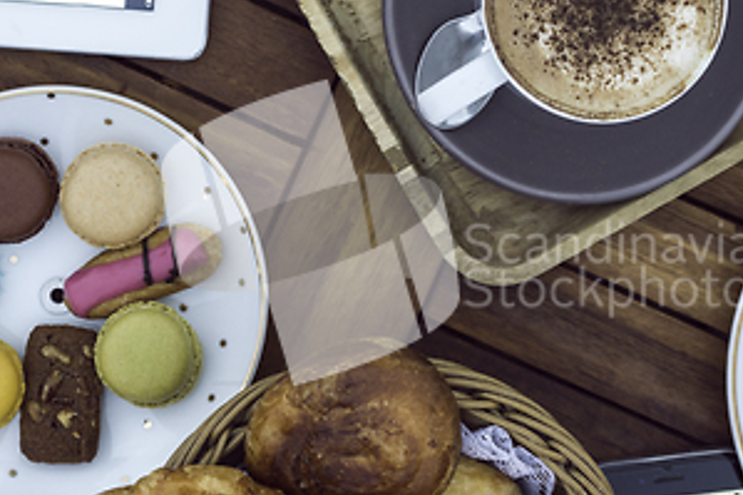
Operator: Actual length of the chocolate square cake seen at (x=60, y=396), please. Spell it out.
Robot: Six centimetres
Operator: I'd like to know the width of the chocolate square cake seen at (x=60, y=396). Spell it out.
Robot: Three centimetres
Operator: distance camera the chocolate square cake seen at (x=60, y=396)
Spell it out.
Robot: Fifty-eight centimetres
